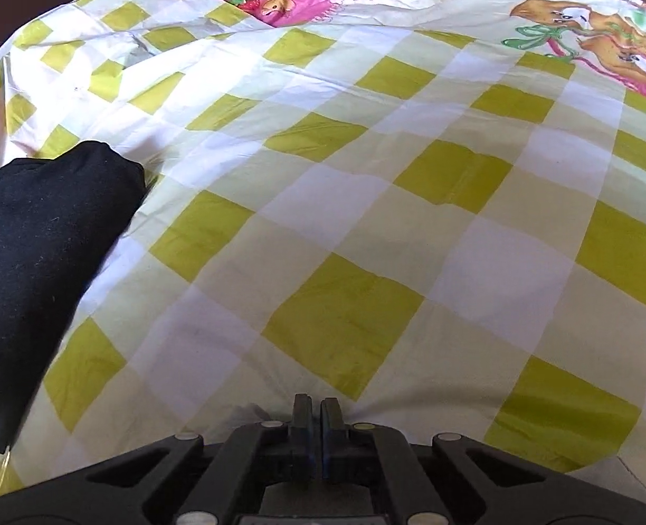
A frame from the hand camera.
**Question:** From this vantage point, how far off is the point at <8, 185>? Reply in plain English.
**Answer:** The distance between the lens and the point at <8, 185> is 27.3 centimeters.

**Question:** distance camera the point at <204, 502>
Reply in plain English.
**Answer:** The camera is separated from the point at <204, 502> by 5.7 centimeters.

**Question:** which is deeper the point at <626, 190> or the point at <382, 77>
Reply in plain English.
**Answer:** From the camera's viewpoint, the farther of the point at <626, 190> and the point at <382, 77> is the point at <382, 77>.

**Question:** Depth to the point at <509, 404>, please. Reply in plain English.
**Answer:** From the lens, the point at <509, 404> is about 13.2 centimeters away.

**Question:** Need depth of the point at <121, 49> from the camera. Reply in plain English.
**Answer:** The distance between the lens and the point at <121, 49> is 41.8 centimeters.

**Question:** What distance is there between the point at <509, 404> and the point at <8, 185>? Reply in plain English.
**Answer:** The point at <509, 404> and the point at <8, 185> are 40.9 centimeters apart.

